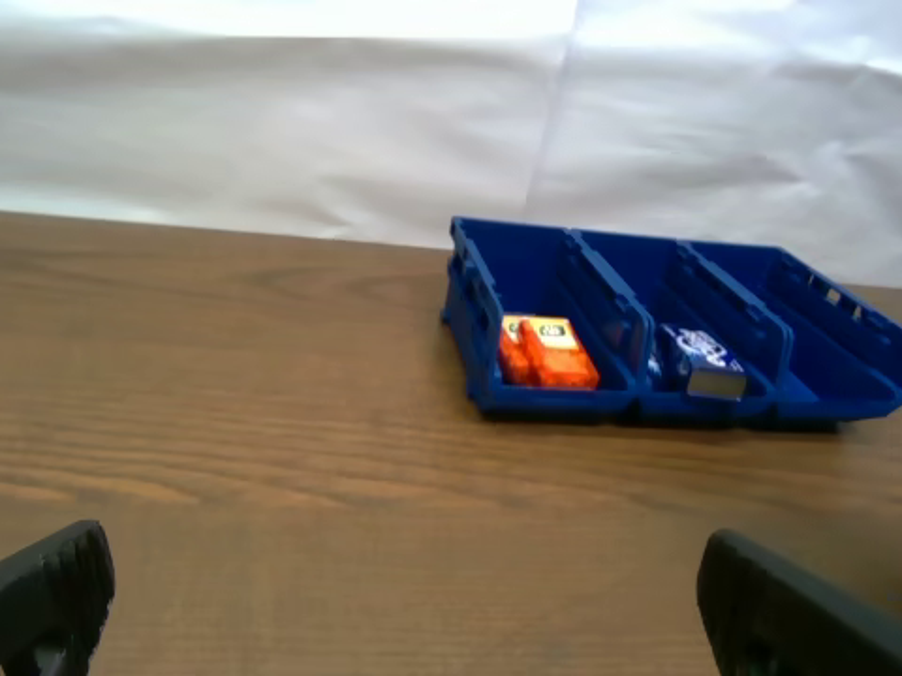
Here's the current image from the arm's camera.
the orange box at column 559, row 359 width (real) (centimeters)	4.0
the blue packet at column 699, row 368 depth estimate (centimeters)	37.6
